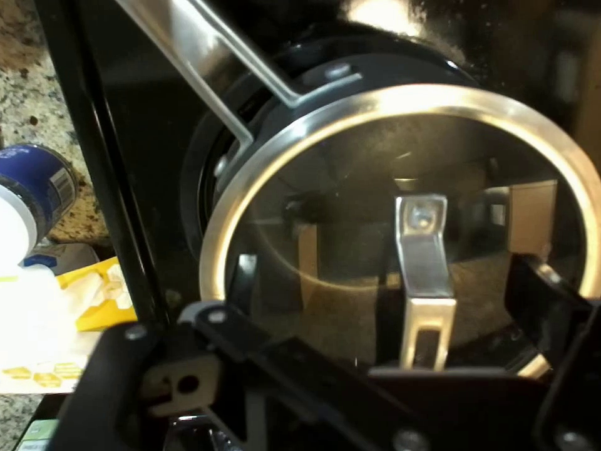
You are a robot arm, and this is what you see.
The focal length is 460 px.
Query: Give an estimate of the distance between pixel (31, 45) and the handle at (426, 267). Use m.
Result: Best guess: 0.313 meters.
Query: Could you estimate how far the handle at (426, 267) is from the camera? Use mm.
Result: The camera is 167 millimeters from the handle at (426, 267).
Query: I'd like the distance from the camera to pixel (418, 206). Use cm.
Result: Close to 17.3 centimeters.
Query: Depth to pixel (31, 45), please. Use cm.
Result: About 32.1 centimeters.
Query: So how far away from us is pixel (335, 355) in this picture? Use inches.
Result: About 10.9 inches.
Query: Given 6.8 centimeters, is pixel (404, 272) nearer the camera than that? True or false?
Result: false
